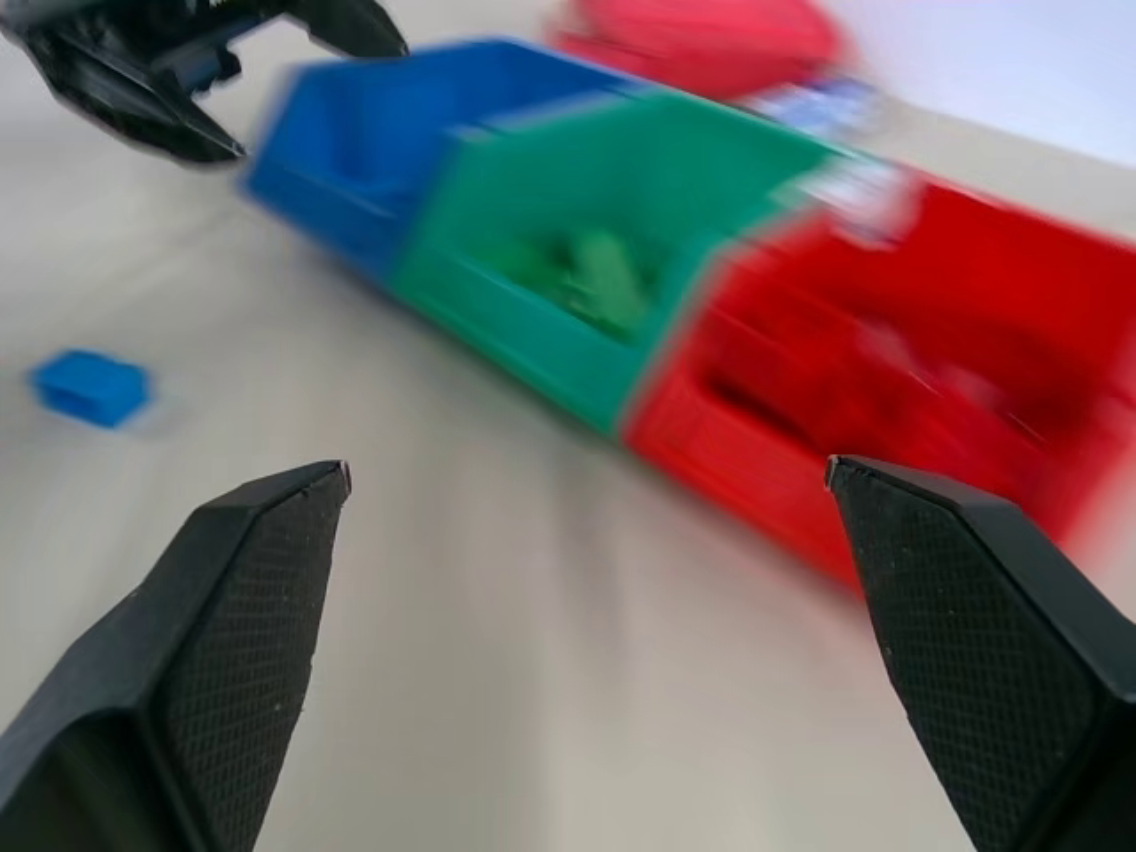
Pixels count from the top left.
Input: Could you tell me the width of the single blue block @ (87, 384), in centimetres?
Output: approx. 3 cm
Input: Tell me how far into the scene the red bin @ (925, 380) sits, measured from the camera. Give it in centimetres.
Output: approx. 22 cm
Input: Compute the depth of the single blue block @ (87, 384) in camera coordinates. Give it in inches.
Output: approx. 10 in
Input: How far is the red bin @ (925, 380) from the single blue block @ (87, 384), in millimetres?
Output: approx. 286 mm
